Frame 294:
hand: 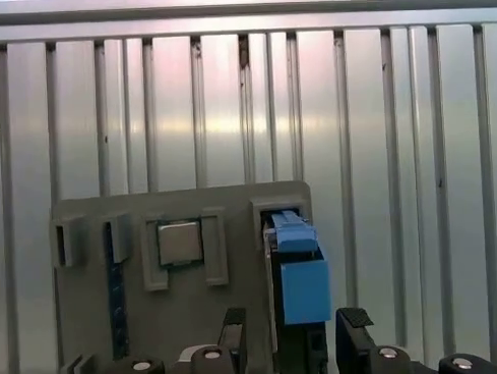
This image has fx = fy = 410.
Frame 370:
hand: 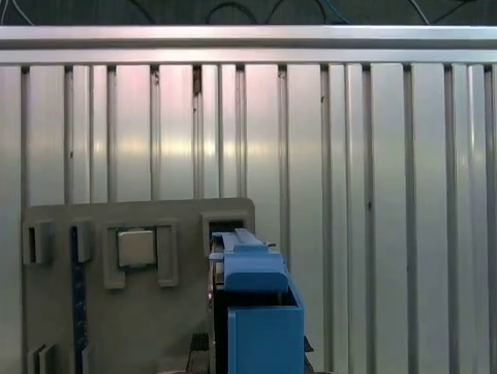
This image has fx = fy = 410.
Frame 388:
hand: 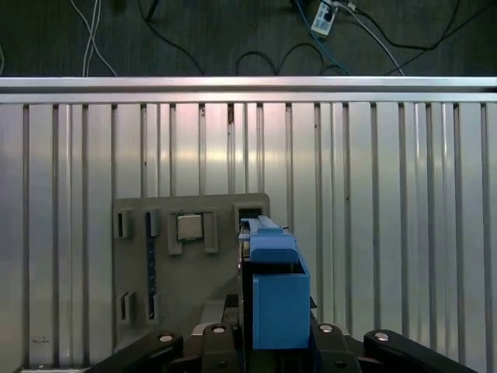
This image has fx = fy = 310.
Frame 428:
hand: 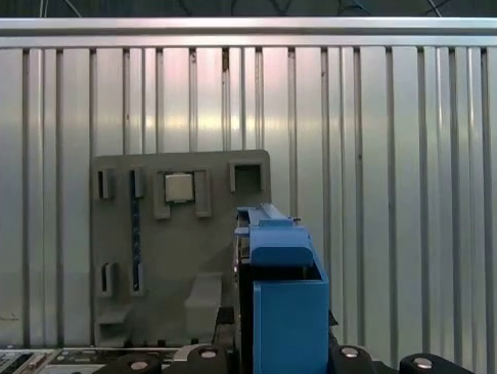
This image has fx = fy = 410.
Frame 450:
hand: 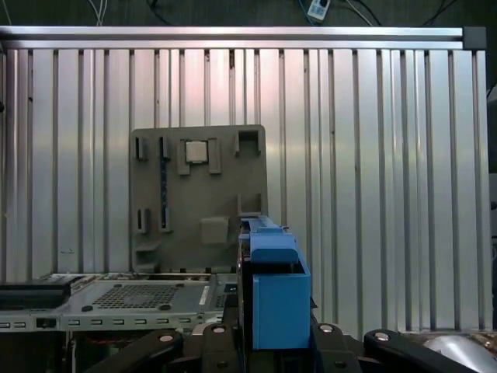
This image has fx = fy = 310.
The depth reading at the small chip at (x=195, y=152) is 47.1 centimeters.
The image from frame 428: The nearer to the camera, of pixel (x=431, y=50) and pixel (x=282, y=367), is pixel (x=282, y=367).
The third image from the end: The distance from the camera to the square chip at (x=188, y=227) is 40.2 centimeters.
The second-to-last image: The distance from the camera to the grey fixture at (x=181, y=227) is 47.7 centimeters.
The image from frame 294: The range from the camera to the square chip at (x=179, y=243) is 31.8 centimeters.
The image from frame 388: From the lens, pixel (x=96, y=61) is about 126.3 centimeters away.
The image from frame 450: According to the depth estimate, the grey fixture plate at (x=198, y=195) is 47.7 centimeters from the camera.
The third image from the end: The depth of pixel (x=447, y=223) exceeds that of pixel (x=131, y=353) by 33.5 centimeters.
